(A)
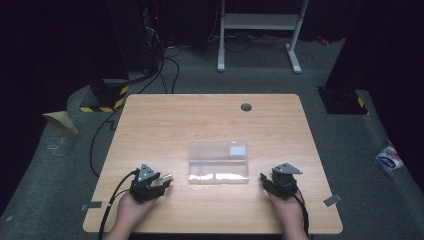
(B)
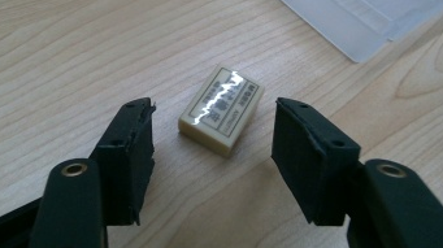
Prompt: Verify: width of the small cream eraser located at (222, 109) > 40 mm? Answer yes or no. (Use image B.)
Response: no

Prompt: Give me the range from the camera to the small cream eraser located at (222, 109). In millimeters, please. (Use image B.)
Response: 110 mm

